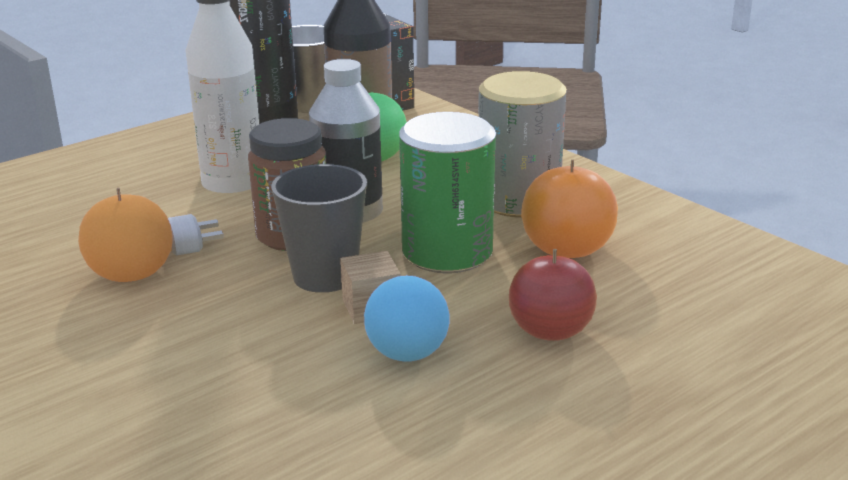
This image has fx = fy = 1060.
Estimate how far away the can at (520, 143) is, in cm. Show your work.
Real span ≈ 12.5 cm
Opposite edges: (517, 216), (523, 71)
Span in the image = √((523 - 517)² + (216 - 71)²) = 145 px
Distance = focal length · real span / span in the image = 1060 · 12.5 / 145 = 91.4 cm
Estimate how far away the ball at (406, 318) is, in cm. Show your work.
Real span ≈ 5.7 cm
Opposite edges: (406, 276), (406, 361)
Span in the image = 361 - 276 = 85 px
Distance = focal length · real span / span in the image = 1060 · 5.7 / 85 = 71.1 cm
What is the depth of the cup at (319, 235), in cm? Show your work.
Real span ≈ 10.0 cm
Opposite edges: (319, 164), (319, 292)
Span in the image = 292 - 164 = 128 px
Distance = focal length · real span / span in the image = 1060 · 10.0 / 128 = 82.8 cm
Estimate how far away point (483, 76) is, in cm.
238.0
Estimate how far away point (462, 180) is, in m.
0.793
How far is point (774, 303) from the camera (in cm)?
78.9
